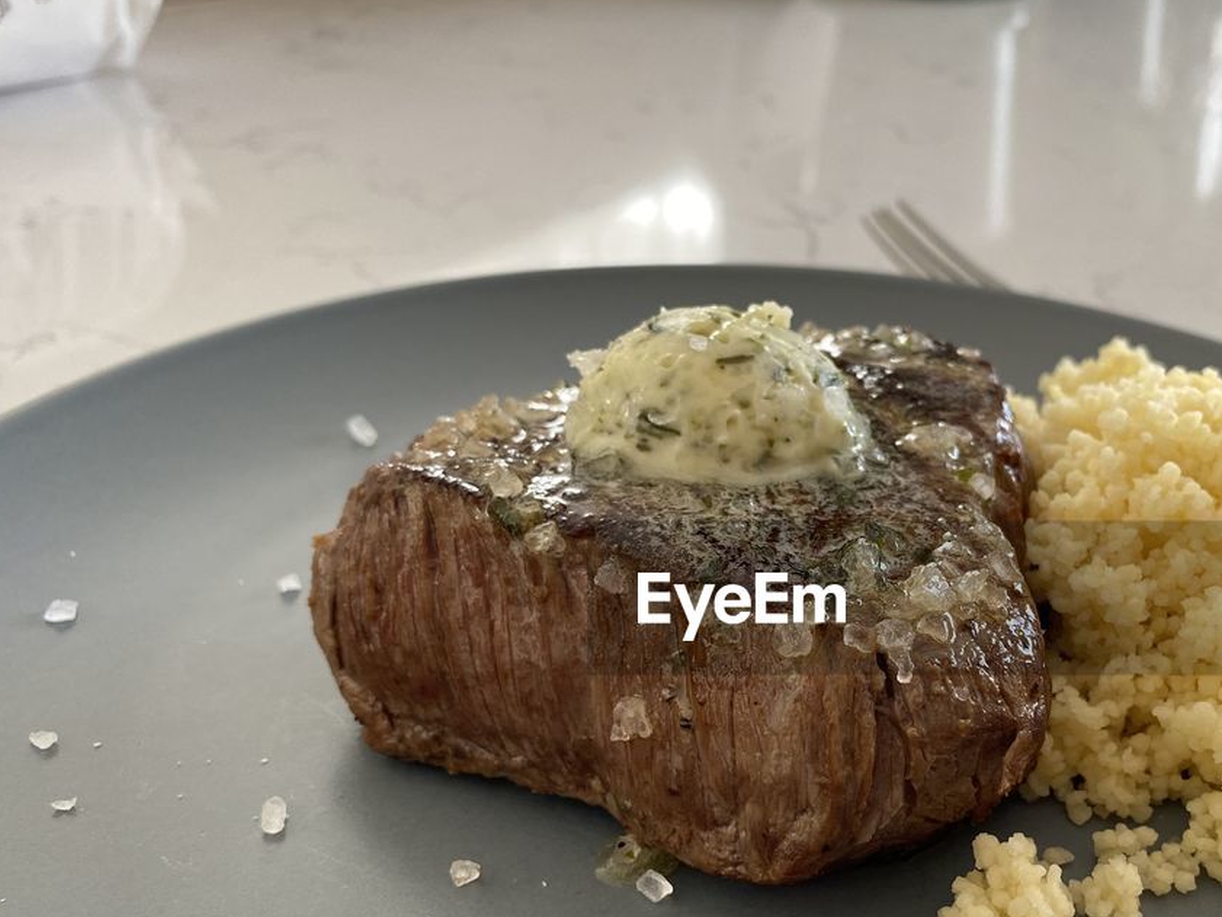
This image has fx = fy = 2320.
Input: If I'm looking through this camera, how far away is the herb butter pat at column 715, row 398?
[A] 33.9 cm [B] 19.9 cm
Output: A
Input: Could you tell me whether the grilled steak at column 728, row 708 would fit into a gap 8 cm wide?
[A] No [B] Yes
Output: A
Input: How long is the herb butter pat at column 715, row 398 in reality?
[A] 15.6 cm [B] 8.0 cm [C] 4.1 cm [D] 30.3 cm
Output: C
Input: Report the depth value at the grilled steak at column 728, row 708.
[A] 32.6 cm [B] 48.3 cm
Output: A
